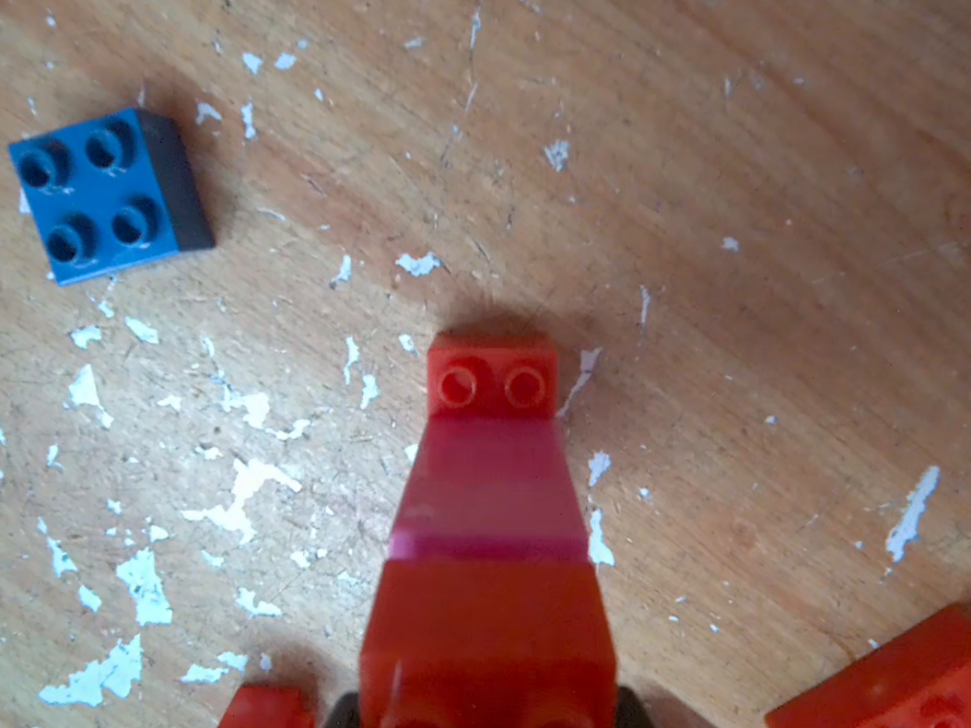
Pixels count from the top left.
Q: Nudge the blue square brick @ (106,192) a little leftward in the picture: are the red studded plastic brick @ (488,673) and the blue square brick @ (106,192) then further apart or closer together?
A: further apart
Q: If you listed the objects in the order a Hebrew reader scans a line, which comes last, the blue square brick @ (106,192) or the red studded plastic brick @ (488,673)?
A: the blue square brick
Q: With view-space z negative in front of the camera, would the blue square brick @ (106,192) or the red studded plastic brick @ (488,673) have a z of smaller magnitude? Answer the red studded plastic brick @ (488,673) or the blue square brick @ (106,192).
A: the red studded plastic brick
